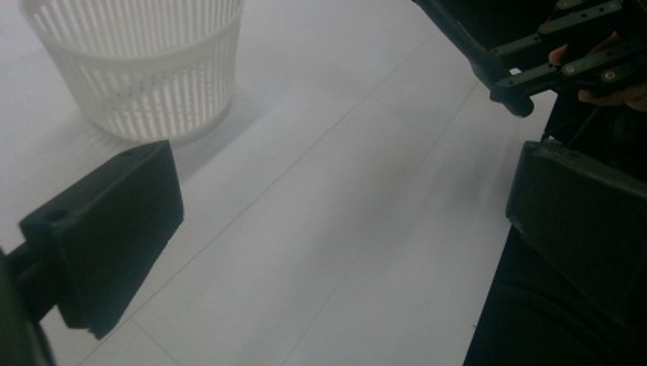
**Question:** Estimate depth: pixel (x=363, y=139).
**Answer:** 0.335 metres.

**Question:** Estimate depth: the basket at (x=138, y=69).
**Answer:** 0.197 metres.

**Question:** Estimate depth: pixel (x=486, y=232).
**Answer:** 0.316 metres.

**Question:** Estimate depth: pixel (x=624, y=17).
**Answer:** 0.228 metres.

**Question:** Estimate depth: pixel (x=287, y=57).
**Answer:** 0.368 metres.

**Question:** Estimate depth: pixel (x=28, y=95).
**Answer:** 0.261 metres.

